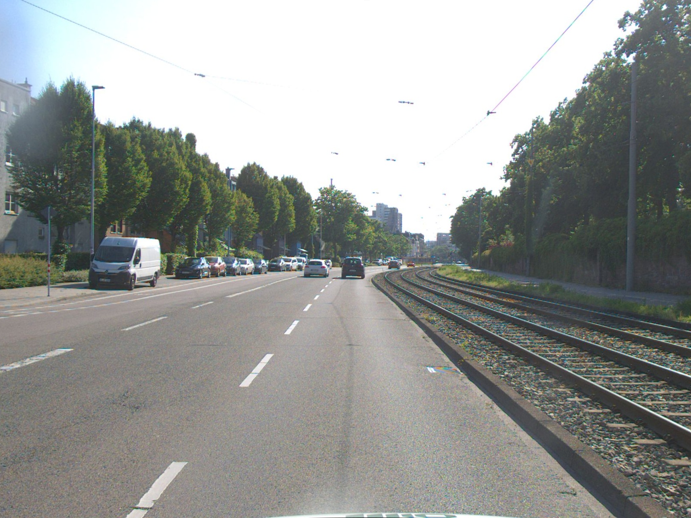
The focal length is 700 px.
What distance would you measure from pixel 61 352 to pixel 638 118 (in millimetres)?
27630

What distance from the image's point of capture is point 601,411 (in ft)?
24.7

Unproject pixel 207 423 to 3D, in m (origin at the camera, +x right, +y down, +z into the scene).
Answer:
(-1.30, 1.48, 6.62)

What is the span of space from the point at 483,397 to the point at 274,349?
4835mm

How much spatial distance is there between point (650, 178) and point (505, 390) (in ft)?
106

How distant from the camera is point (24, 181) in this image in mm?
36994

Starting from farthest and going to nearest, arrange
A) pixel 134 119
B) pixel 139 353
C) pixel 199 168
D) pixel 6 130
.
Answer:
pixel 199 168, pixel 134 119, pixel 6 130, pixel 139 353

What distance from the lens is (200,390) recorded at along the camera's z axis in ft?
26.8

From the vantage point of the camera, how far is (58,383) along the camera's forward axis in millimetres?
8700

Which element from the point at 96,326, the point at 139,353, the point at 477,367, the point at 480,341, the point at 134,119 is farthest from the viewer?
the point at 134,119

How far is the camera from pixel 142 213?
51.5 meters

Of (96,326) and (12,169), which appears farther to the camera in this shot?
(12,169)

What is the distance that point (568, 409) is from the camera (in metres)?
7.56

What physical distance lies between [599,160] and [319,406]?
33769 millimetres

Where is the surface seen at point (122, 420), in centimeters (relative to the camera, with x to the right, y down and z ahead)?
(-211, 146, 668)

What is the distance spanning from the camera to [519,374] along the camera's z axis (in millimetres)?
9935

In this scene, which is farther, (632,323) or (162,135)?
(162,135)

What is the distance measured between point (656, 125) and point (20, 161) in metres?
32.8

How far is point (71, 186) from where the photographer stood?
3886 centimetres

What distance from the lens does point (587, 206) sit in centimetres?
5999

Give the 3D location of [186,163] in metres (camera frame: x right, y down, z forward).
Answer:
(-13.30, -7.62, 58.59)

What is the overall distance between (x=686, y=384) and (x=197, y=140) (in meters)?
57.3

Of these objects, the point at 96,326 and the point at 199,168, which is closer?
the point at 96,326
